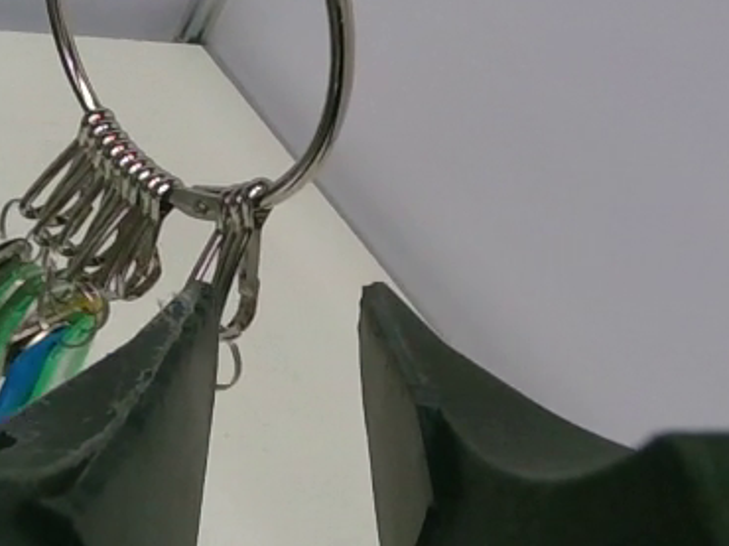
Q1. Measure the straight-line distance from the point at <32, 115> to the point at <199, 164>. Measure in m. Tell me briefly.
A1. Best guess: 0.169 m.

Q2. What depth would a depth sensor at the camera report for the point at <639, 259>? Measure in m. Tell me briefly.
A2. Somewhere near 0.674 m.

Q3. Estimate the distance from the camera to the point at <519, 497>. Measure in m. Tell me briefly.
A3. Estimated at 0.050 m.

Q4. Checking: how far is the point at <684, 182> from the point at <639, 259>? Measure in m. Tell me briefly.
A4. About 0.075 m apart.

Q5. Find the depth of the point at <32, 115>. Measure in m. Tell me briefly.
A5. It's 0.674 m away.

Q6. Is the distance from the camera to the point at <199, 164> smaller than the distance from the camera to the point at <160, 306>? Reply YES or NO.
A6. NO

